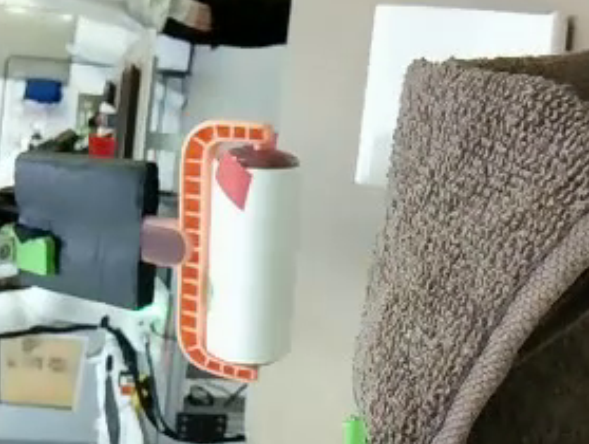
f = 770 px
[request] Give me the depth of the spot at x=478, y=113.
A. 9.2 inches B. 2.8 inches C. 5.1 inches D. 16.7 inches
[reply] C
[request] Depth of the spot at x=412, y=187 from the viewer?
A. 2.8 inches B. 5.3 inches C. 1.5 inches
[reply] B
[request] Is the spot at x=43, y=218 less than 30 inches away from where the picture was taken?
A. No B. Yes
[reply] B
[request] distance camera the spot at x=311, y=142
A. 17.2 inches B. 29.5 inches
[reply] B
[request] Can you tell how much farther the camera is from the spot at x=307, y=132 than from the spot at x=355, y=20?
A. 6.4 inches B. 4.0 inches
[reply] B
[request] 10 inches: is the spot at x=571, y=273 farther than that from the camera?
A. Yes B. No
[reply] B
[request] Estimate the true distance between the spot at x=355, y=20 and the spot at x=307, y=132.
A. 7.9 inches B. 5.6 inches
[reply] B
